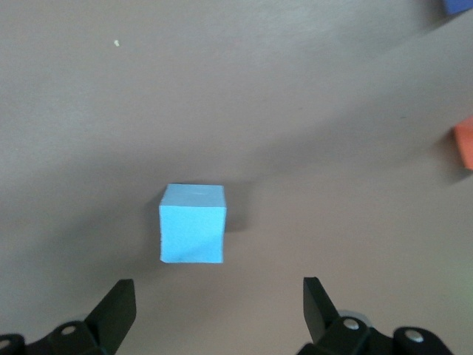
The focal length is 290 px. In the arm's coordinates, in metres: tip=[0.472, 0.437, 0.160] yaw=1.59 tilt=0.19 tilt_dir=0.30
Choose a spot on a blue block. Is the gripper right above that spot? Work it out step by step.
Blue block: at (193, 210)
Spot straight below the gripper: (219, 213)
Error right in the picture ≈ -0.023 m
Error up in the picture ≈ 0.003 m
Picture right, in the arm's axes = (cos(yaw), sin(yaw)) = (cos(1.59), sin(1.59)) = (-0.019, 1.000)
Picture up, in the arm's axes = (-sin(yaw), cos(yaw)) = (-1.000, -0.019)
Move = error right · picture right + error up · picture up = -0.023 · (-0.019, 1.000) + 0.003 · (-1.000, -0.019) = (-0.003, -0.023) m
New position = tip + move = (0.472, 0.437) + (-0.003, -0.023) = (0.469, 0.414) m
Distance to move = √((-0.003)² + (-0.023)²) = 0.023 m
Lined up (within 0.02 m)? 0.023 ≥ 0.02, so no
